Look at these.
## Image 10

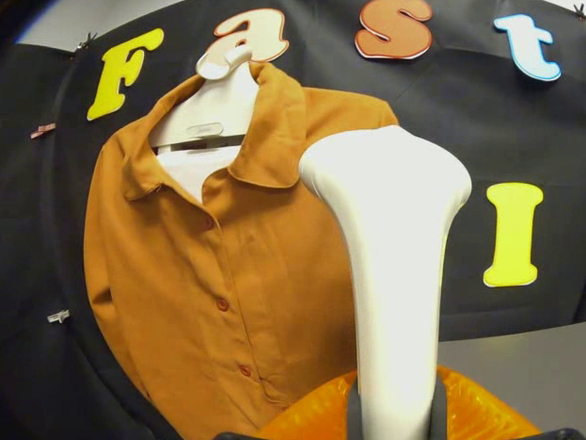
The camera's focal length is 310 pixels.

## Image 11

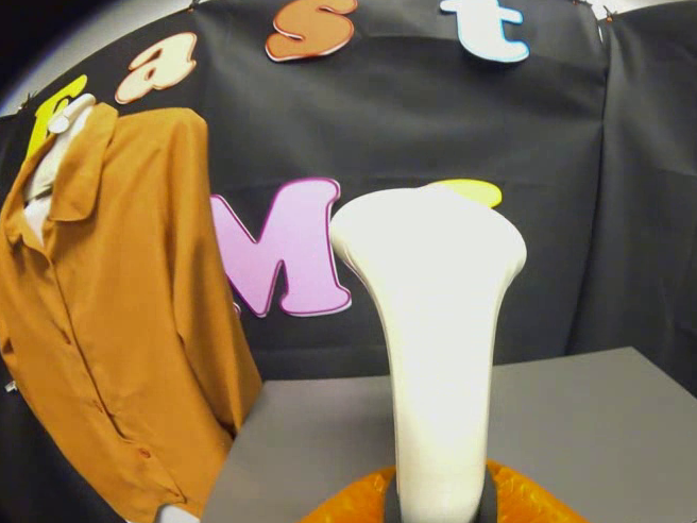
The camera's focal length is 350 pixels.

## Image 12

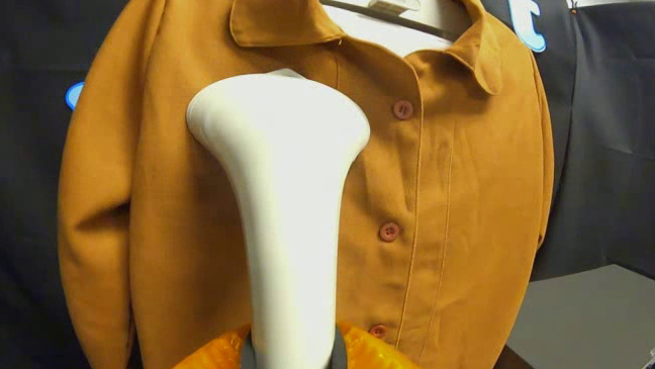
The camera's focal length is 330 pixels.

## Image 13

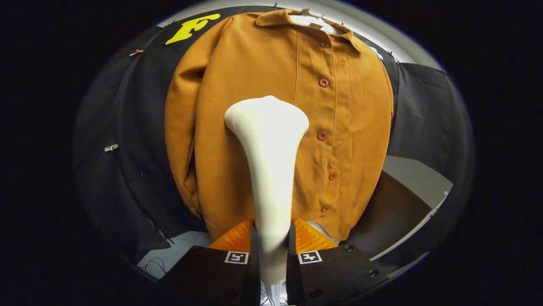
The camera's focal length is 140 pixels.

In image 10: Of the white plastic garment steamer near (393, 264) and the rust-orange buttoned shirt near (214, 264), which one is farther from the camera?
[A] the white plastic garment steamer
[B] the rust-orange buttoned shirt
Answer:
B
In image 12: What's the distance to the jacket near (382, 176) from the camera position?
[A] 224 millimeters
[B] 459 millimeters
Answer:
A
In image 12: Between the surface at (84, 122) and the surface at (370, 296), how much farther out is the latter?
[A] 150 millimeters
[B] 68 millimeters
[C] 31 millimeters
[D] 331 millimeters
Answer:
B
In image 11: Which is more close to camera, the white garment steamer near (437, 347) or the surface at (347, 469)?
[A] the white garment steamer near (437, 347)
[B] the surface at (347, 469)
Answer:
A
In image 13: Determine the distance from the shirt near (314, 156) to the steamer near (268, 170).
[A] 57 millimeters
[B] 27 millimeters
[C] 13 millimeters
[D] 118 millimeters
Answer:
D
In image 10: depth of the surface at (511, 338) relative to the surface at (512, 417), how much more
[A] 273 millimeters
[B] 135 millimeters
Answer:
A
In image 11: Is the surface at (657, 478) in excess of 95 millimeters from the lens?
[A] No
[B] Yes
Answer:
B
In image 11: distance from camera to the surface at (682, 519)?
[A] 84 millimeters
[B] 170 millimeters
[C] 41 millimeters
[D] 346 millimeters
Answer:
A
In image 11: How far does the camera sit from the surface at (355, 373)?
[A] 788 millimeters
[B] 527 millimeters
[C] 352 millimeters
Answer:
A
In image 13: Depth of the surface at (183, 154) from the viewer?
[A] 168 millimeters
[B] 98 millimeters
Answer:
A
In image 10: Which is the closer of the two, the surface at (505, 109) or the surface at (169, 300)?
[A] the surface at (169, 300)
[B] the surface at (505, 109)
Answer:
A
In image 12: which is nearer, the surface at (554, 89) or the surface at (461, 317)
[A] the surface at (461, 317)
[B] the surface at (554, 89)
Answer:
A
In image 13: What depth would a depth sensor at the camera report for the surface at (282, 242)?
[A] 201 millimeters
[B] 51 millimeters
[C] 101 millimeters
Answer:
C
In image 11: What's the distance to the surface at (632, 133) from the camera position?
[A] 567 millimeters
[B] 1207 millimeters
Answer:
A
